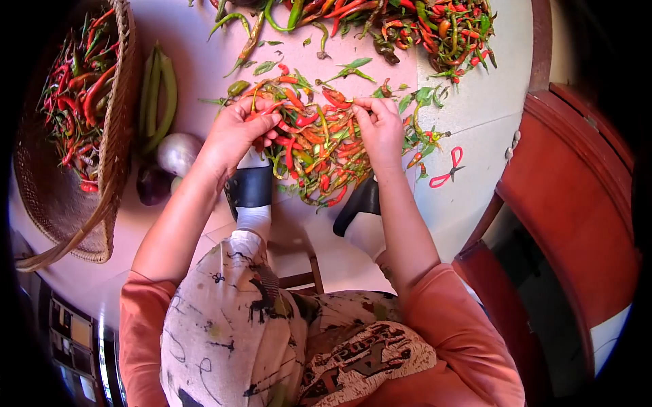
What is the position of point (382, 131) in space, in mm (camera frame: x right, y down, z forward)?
(79, -103, 290)

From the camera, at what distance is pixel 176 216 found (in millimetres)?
194

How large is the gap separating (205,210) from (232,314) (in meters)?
0.142

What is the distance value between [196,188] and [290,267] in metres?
0.563

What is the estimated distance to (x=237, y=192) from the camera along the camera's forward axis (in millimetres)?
355

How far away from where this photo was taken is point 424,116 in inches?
17.09

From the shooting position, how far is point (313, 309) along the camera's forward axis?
0.359 m

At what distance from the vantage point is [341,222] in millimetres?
558

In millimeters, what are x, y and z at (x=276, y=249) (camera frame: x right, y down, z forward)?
(-184, 170, 704)

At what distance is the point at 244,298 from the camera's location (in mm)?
167

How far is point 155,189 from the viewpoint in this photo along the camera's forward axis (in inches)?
11.25

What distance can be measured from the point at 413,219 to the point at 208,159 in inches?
11.62

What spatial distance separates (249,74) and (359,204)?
1.223 ft

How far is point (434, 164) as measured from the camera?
0.565 meters

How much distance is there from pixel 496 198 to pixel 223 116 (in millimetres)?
1380

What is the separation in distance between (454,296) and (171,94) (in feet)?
1.645

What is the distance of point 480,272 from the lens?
58.22 inches

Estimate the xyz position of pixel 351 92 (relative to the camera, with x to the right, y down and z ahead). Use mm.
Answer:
(41, -200, 344)
